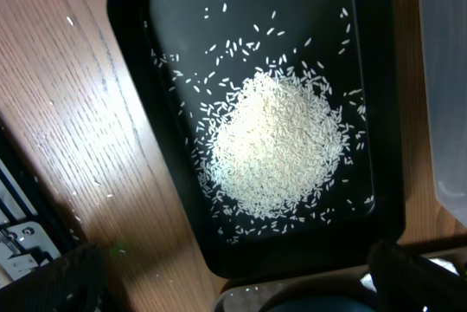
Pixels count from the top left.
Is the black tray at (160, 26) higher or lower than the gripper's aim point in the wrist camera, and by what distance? Up by 6.7 centimetres
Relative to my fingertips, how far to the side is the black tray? Left by 5.9 centimetres
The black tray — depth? ~22.6 centimetres
